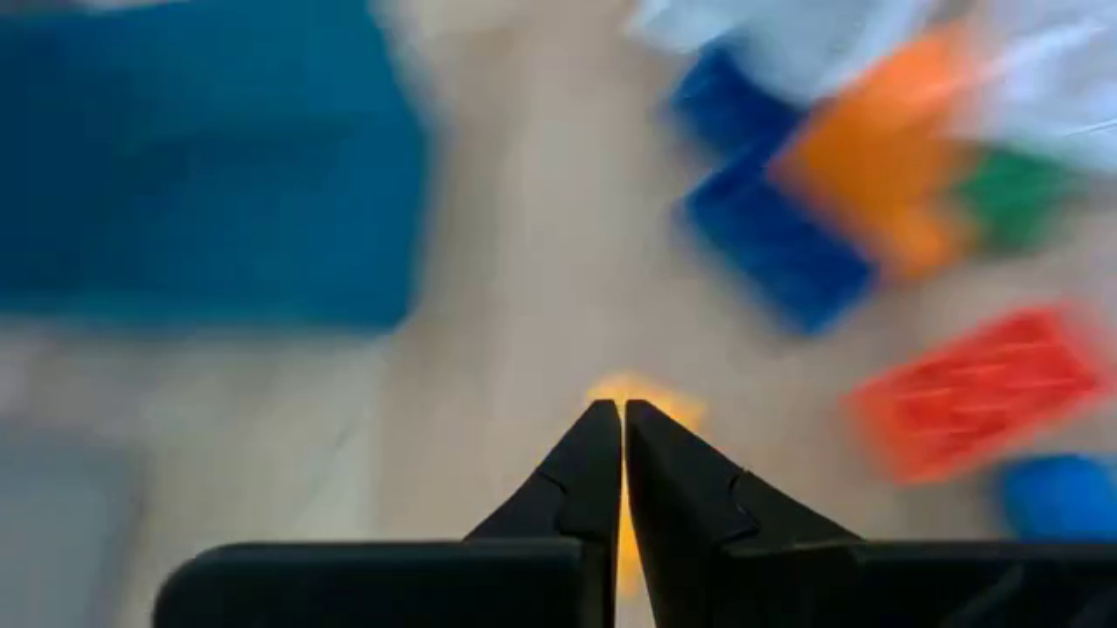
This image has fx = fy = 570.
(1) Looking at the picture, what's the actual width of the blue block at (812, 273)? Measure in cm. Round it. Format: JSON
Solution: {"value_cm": 3}
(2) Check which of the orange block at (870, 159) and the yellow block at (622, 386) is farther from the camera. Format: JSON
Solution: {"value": "yellow block"}
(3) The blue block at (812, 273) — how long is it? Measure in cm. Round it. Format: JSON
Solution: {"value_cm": 6}
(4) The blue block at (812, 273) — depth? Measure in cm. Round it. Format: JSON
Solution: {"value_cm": 18}
